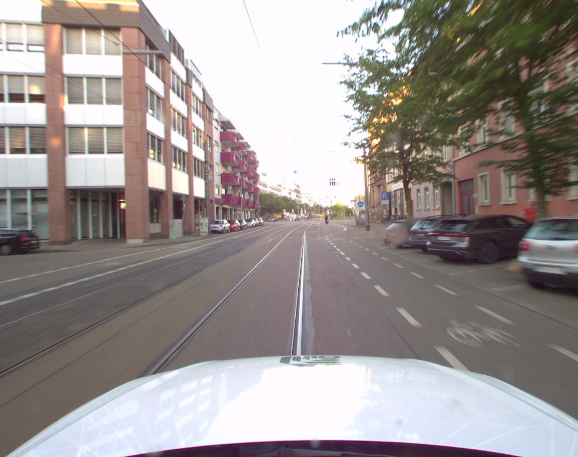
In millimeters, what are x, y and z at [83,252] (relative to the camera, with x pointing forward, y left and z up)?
(21342, 11495, -1273)

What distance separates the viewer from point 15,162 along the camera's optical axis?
24694mm

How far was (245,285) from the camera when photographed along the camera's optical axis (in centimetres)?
837

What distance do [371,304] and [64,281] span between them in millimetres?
8453

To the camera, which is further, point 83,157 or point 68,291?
point 83,157

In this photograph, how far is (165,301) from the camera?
276 inches

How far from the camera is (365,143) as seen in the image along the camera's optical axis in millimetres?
18595

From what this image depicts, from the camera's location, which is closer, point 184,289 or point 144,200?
point 184,289

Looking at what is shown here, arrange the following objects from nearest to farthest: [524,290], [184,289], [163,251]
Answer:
[524,290], [184,289], [163,251]

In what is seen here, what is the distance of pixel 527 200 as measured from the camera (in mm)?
16946

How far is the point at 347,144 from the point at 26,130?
2130cm

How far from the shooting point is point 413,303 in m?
6.47

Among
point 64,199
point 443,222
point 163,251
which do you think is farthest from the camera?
point 64,199

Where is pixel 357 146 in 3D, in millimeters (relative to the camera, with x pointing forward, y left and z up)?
(18869, -3581, 4201)

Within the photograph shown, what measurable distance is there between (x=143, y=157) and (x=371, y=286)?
22.4m

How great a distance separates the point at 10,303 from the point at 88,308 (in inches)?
87.0

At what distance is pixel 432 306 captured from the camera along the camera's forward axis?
623 centimetres

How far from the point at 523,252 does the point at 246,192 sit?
62727 millimetres

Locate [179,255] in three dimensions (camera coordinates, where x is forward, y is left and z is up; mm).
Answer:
(16299, 4722, -1151)

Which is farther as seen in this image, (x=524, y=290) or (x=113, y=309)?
(x=524, y=290)

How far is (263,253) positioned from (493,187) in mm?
13576

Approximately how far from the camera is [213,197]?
1773 inches

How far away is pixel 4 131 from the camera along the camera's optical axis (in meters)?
24.8
